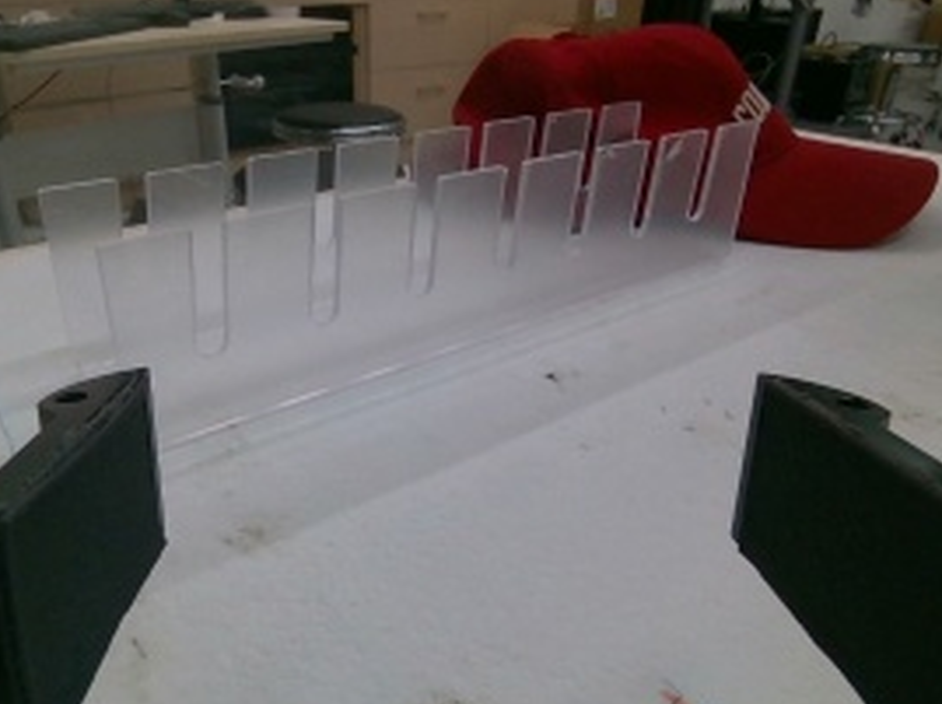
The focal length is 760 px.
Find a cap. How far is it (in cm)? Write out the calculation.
Position in the image: (835, 194)
Endpoints: (506, 46), (919, 211)
Size in the image = √((919 − 506)² + (211 − 46)²) = 445 px
Actual size ≈ 23.9 cm
Distance = focal length × actual size / size in the image = 760 × 23.9 / 445 = 40.8 cm
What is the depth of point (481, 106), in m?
0.457
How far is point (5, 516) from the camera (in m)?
0.065
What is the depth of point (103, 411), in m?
0.087
